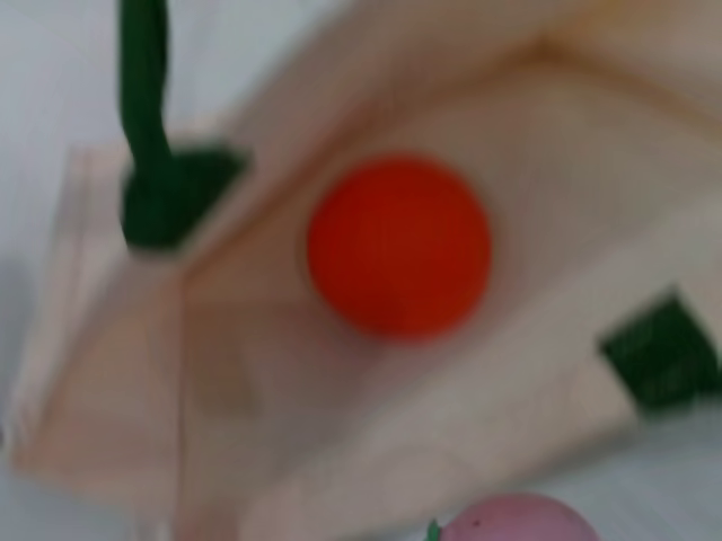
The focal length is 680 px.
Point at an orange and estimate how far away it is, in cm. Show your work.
Location: (399, 245)
Opposite edges: (307, 247), (491, 247)
Apparent size = 491 - 307 = 184 px
True size ≈ 10.5 cm
Depth = focal length × true size / apparent size = 680 × 10.5 / 184 = 38.8 cm
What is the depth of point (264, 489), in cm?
34.4
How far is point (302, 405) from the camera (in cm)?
36.7
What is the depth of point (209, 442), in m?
0.356
